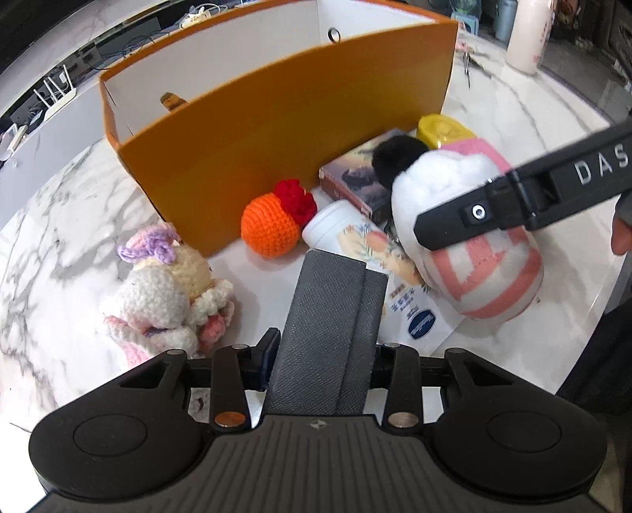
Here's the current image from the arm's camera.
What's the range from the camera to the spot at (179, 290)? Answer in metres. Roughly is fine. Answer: approximately 0.14 meters
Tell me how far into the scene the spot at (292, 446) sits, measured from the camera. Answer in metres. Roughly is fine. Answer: approximately 0.05 meters
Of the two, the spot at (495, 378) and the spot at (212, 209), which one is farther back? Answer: the spot at (212, 209)
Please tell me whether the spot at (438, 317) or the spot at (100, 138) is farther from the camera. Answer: the spot at (100, 138)
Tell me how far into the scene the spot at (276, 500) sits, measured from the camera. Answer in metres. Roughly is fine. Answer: approximately 0.04 meters
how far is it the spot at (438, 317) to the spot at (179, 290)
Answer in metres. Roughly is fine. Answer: approximately 0.15 meters
